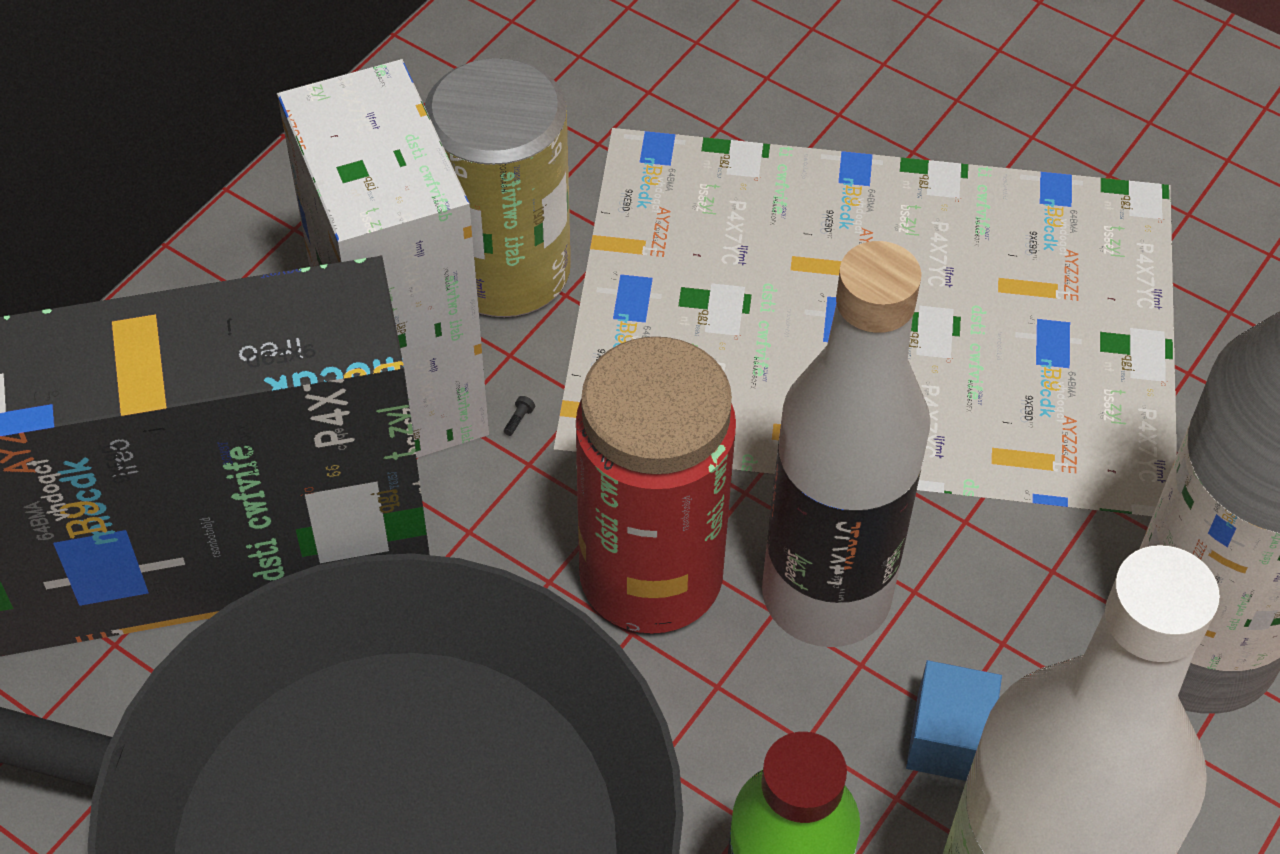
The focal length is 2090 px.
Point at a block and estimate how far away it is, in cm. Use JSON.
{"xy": [950, 718], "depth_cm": 88.8}
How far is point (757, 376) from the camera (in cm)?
102.8
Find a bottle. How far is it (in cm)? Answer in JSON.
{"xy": [849, 459], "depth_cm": 82.4}
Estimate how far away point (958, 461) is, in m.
1.00
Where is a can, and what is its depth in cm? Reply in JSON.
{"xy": [509, 178], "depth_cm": 95.8}
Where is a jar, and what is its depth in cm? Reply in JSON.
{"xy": [654, 483], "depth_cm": 84.0}
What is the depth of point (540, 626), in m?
0.91
